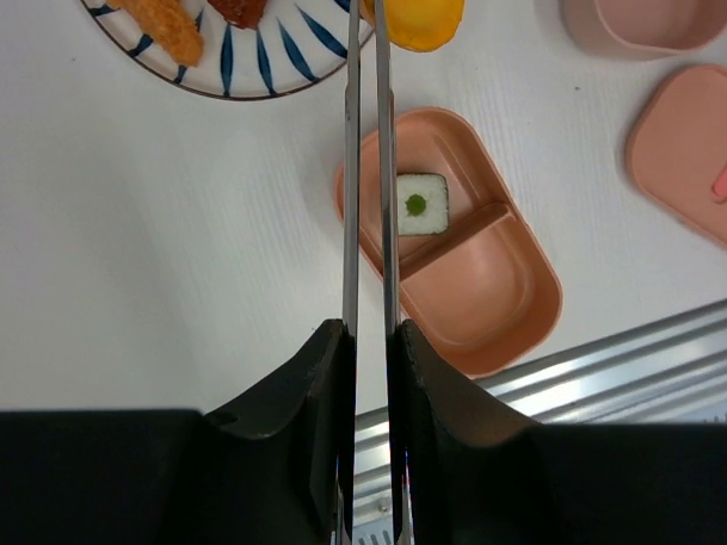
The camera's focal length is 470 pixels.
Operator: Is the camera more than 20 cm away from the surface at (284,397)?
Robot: No
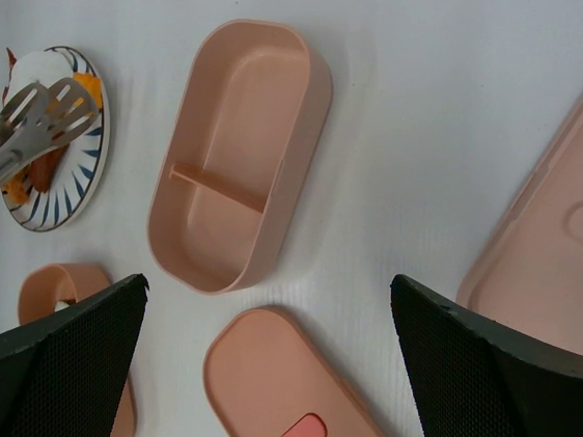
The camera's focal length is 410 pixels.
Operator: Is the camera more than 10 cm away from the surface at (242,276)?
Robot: Yes
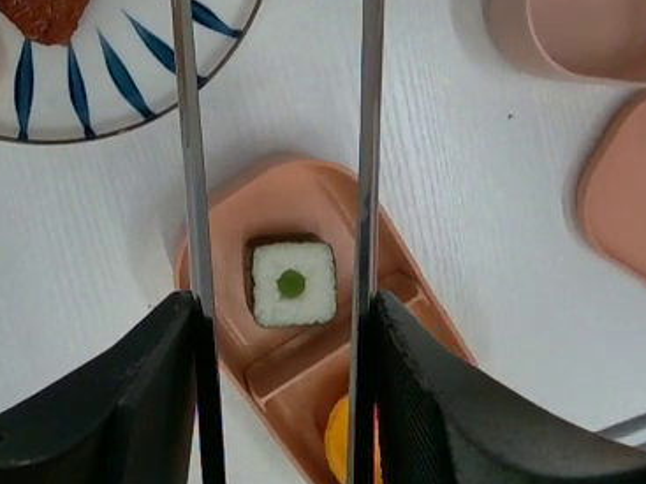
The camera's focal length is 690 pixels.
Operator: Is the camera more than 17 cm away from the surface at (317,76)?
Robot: Yes
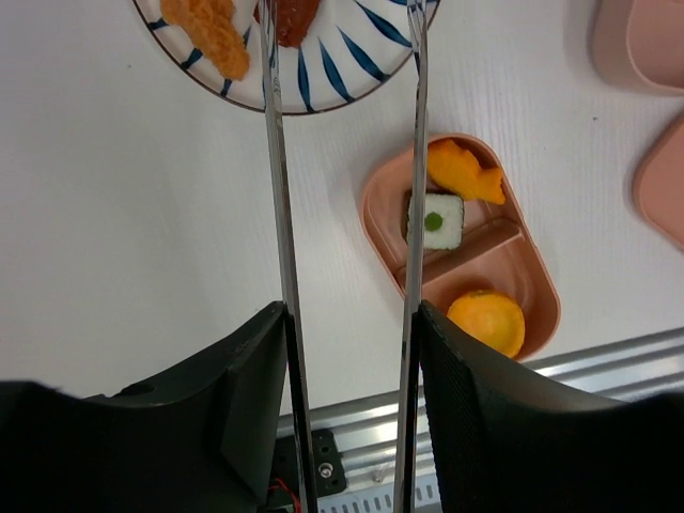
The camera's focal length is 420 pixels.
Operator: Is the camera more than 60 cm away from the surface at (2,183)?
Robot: No
